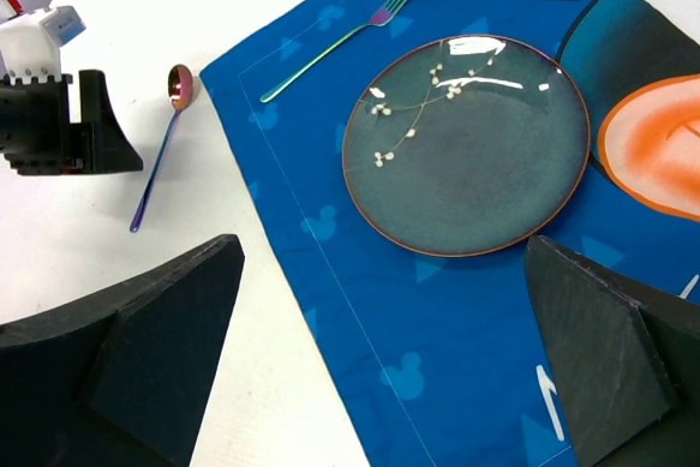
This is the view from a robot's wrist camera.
Q: does the fork at (386, 13) fall within 200 mm of gripper tips
Return a boolean.
A: False
Q: Identify whether the round dark teal plate at (465, 154) is left or right of the gripper in the image.
A: Should be right.
Q: How far away from the viewer does the round dark teal plate at (465, 154) sit?
A: It's roughly 422 mm from the lens.
